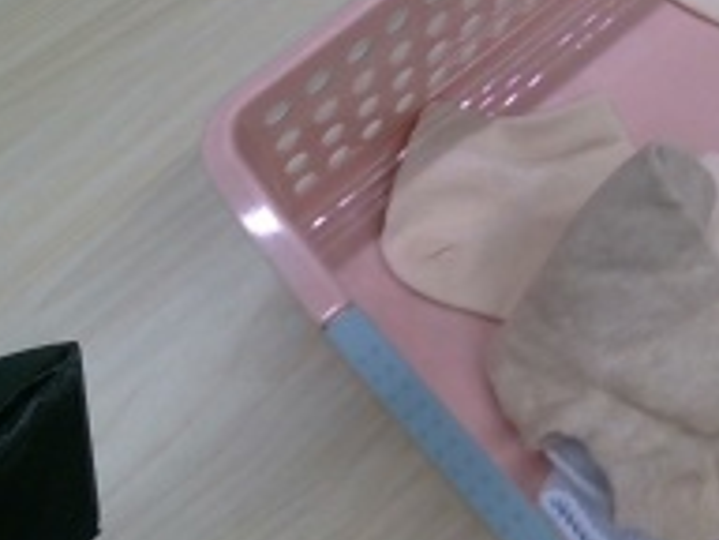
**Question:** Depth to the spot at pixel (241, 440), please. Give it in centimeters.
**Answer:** 28.1 centimeters.

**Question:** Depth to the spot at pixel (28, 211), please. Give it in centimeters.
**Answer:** 31.0 centimeters.

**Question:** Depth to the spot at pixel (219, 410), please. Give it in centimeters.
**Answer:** 28.4 centimeters.

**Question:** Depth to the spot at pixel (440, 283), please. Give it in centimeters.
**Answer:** 28.5 centimeters.

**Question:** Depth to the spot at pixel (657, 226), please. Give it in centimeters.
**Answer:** 23.0 centimeters.

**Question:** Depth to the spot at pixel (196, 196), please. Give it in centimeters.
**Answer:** 30.7 centimeters.

